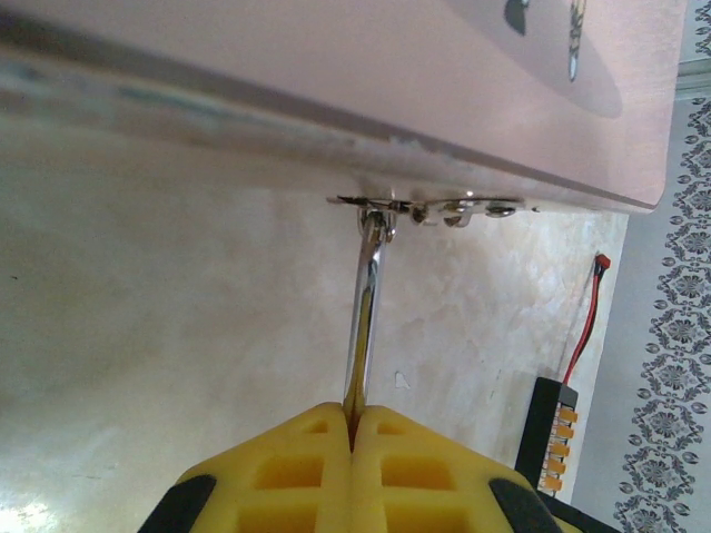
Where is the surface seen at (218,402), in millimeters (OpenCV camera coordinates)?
(-40, 40, 127)

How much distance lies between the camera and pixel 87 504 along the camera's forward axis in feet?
0.336

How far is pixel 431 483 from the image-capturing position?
0.073 meters

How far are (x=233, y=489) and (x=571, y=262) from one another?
0.389m

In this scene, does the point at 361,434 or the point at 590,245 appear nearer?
the point at 361,434

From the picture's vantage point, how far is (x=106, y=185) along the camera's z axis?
0.319 feet

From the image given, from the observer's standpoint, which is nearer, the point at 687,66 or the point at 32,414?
the point at 32,414

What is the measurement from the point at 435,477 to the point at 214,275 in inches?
3.11

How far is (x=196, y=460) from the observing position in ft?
0.406

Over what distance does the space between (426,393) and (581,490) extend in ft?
1.614

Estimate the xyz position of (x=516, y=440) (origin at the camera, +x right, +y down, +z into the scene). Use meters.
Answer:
(0.124, 0.133, 0.335)

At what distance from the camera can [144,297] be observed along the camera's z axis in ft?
0.351

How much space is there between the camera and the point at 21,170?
0.085m

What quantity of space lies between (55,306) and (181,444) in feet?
0.170

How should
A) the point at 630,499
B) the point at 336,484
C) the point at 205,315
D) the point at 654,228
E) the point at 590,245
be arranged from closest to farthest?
1. the point at 336,484
2. the point at 205,315
3. the point at 590,245
4. the point at 630,499
5. the point at 654,228

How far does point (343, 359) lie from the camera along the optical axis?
0.550 ft

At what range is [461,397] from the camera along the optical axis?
25.1cm

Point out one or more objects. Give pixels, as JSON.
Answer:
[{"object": "metal hasp", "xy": [445, 208]}]
